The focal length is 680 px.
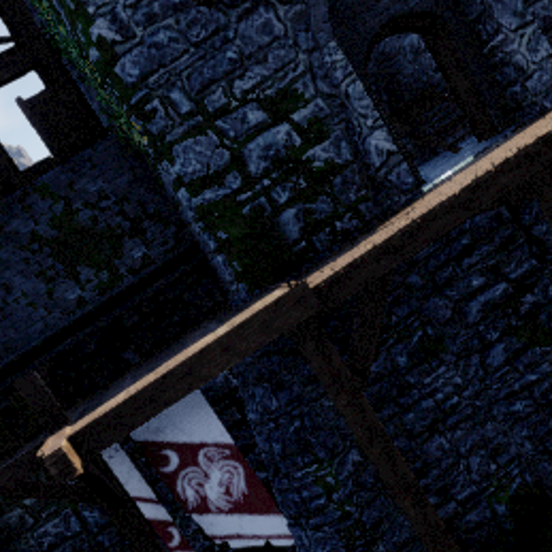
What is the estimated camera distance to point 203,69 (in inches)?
470

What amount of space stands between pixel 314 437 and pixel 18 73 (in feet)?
32.2

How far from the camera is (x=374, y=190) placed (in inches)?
487

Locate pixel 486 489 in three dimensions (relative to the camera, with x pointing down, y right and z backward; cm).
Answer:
(370, 362, -1133)

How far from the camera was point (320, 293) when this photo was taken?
9.16m

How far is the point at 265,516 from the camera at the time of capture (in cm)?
918

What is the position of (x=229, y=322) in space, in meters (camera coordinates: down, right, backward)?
(0.75, -0.69, -10.02)

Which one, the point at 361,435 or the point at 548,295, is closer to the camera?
the point at 361,435

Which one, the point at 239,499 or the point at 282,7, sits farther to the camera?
the point at 282,7

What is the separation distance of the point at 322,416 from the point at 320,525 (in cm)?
179

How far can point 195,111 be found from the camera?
1188cm

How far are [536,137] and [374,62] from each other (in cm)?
1173

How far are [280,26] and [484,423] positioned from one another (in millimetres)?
7542

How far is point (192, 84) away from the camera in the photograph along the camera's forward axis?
468 inches

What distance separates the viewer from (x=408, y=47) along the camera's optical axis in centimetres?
1942

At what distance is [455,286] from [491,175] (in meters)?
2.79

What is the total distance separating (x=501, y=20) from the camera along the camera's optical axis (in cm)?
1289

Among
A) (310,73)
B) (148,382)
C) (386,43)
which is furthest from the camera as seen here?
(386,43)

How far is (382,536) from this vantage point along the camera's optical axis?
10.6m

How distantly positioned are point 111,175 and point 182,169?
93.7 inches

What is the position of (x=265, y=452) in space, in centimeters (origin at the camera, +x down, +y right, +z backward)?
(310, -19, -1142)

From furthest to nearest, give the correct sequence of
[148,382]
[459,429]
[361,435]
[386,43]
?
1. [386,43]
2. [459,429]
3. [361,435]
4. [148,382]
